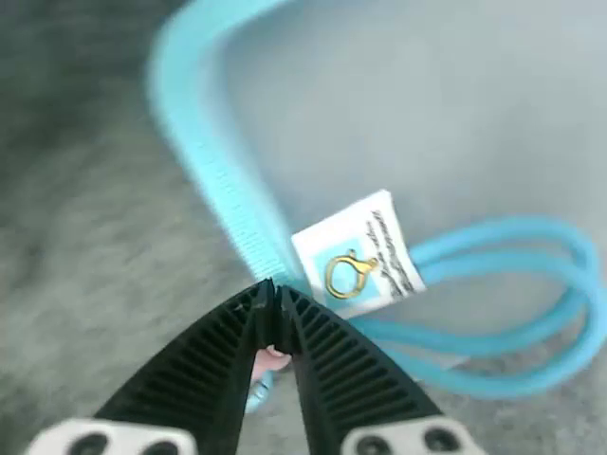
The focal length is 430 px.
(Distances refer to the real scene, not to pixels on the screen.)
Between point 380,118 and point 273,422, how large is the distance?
0.381 ft

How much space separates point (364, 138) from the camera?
13.1 cm

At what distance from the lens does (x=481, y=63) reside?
0.127m

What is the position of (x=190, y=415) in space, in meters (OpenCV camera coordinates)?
(-0.024, 0.036, 0.082)

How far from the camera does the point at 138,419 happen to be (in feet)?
0.263

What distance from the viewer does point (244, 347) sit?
4.04 inches

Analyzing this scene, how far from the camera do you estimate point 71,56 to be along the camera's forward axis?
118mm

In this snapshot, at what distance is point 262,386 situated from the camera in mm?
155

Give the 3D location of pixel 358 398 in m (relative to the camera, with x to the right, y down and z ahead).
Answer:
(0.009, 0.035, 0.087)

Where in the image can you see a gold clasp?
(359, 265)

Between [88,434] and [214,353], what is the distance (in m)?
0.031

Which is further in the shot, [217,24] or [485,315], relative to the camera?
[485,315]

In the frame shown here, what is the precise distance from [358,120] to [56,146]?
3.50 inches

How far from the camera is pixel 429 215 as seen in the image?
13.9 centimetres

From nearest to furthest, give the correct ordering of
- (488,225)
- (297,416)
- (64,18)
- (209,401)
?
(209,401)
(64,18)
(488,225)
(297,416)

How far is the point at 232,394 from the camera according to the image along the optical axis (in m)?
0.090

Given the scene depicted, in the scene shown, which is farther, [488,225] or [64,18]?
[488,225]

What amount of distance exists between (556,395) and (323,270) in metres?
0.107
